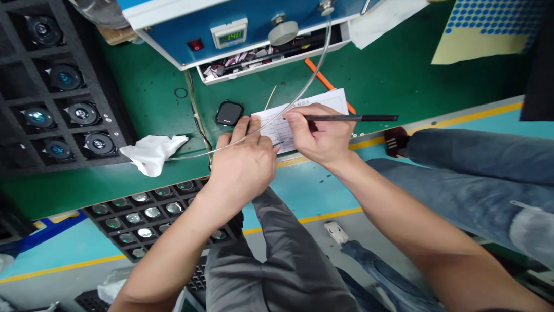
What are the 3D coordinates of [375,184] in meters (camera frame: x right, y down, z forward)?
(0.130, 0.051, 0.278)

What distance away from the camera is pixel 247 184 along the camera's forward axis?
0.19 metres

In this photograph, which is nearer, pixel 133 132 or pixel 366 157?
pixel 133 132

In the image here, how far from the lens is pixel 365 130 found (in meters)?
0.32

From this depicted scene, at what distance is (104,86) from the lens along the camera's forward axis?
167mm

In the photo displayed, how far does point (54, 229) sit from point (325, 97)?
5.333ft

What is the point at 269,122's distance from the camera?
0.878 feet

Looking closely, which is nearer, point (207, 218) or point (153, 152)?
point (207, 218)

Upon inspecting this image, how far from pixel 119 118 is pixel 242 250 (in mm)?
648

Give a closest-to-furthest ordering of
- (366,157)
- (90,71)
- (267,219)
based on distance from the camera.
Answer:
1. (90,71)
2. (267,219)
3. (366,157)

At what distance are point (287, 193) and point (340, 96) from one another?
3.482 feet

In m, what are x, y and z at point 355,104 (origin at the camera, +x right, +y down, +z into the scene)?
(0.117, -0.107, 0.296)

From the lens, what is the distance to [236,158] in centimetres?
19.5

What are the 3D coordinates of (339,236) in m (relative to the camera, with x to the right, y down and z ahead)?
(0.419, 0.762, 1.384)

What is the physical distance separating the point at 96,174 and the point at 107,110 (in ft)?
0.63

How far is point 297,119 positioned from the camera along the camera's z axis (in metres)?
0.22

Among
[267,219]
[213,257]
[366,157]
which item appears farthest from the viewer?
[366,157]

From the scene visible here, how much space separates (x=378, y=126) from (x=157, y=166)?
36.8 cm

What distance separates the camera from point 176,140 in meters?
0.23

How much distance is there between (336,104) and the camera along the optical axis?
28.0 cm

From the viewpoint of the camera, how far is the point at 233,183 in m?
0.19

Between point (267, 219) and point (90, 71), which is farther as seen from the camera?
point (267, 219)

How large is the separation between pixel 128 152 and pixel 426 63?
46.5cm
